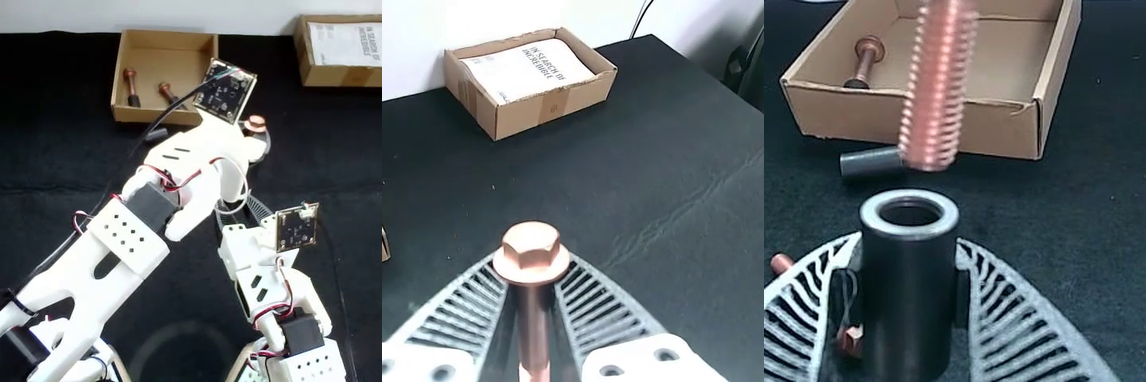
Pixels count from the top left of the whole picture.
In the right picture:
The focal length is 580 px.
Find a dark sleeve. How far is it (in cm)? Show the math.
Location: (907, 307)
Opposite edges: (860, 287), (957, 287)
Size in the image = 957 - 860 = 97 px
True size ≈ 2.0 cm
Distance from the camera = focal length × true size / size in the image = 580 × 2.0 / 97 = 12.0 cm
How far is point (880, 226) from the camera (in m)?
0.114
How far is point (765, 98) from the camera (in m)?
0.413
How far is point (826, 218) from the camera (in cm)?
31.3
